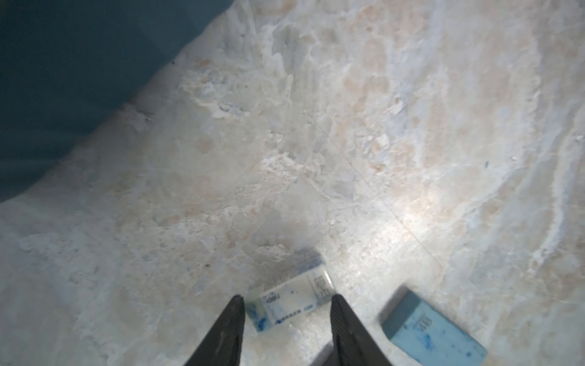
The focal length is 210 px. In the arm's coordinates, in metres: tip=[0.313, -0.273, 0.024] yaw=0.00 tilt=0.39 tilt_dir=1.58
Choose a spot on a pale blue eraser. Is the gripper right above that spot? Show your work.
Pale blue eraser: at (433, 329)
Spot straight below the gripper: (288, 302)
Gap right in the picture ≈ 0.070 m
Gap up in the picture ≈ -0.015 m
Picture right, in the arm's axes = (cos(yaw), sin(yaw)) = (cos(0.00), sin(0.00)) = (1.000, 0.000)
Picture up, in the arm's axes = (-sin(yaw), cos(yaw)) = (0.000, 1.000)
Move = gap right × picture right + gap up × picture up = 0.070 × (1.000, 0.000) + (-0.015) × (0.000, 1.000) = (0.070, -0.015) m
Target = tip + move = (0.313, -0.273) + (0.070, -0.015) = (0.383, -0.288) m
Distance to move = √(0.070² + (-0.015)²) = 0.072 m
Lined up (within 0.02 m)? 0.072 ≥ 0.02, so no
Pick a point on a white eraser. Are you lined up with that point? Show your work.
White eraser: at (294, 294)
Spot straight below the gripper: (288, 302)
Gap right in the picture ≈ 0.002 m
Gap up in the picture ≈ 0.005 m
Picture right, in the arm's axes = (cos(yaw), sin(yaw)) = (cos(0.00), sin(0.00)) = (1.000, 0.000)
Picture up, in the arm's axes = (-sin(yaw), cos(yaw)) = (0.000, 1.000)
Move = gap right × picture right + gap up × picture up = 0.002 × (1.000, 0.000) + 0.005 × (0.000, 1.000) = (0.002, 0.005) m
Target = tip + move = (0.313, -0.273) + (0.002, 0.005) = (0.315, -0.268) m
Distance to move = √(0.002² + 0.005²) = 0.005 m
Lined up (within 0.02 m)? 0.005 < 0.02, so yes
